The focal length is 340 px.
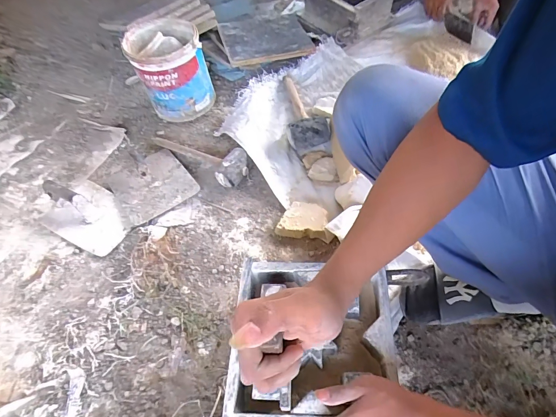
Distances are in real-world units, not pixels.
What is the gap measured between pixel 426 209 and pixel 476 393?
397 mm

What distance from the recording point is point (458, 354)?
56.2cm

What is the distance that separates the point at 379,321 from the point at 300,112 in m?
0.60

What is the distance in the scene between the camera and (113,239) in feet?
2.45

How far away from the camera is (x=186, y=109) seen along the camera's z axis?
918mm

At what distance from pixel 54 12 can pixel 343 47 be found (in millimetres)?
1062

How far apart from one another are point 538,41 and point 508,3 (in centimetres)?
106.1

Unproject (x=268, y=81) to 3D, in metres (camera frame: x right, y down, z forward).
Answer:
(-0.024, -0.358, 0.974)

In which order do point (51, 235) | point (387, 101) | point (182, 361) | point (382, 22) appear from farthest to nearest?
point (382, 22) → point (51, 235) → point (182, 361) → point (387, 101)

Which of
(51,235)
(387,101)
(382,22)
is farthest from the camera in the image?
(382,22)

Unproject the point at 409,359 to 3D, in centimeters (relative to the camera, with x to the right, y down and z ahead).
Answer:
(23.1, 26.5, 56.7)

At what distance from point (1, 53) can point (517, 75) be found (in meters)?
1.50

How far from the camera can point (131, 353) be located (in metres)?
0.62

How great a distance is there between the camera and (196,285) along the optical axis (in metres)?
0.68

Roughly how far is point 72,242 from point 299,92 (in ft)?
2.25

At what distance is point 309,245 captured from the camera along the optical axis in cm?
70.6

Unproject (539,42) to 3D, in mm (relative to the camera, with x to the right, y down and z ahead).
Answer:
(188, -119, 234)

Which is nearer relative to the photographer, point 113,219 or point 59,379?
point 59,379

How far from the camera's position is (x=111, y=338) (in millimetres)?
635

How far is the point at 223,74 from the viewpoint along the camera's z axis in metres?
1.05

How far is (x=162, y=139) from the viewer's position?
0.91 m

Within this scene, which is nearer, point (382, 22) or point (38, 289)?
point (38, 289)

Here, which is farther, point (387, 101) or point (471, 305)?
point (471, 305)
